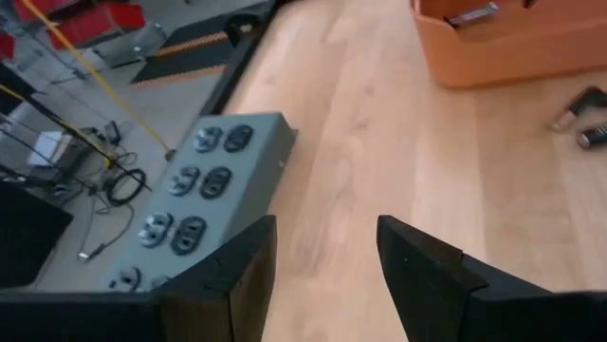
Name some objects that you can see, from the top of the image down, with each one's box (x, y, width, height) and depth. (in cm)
1. orange plastic bin: [411, 0, 196, 87], 20.7 cm
2. black floor mat: [131, 2, 140, 84], 284.5 cm
3. metal tool: [444, 2, 55, 26], 31.0 cm
4. red chair: [47, 3, 98, 46], 298.4 cm
5. gray power outlet box: [98, 113, 198, 178], 26.9 cm
6. black cable: [104, 168, 43, 39], 205.7 cm

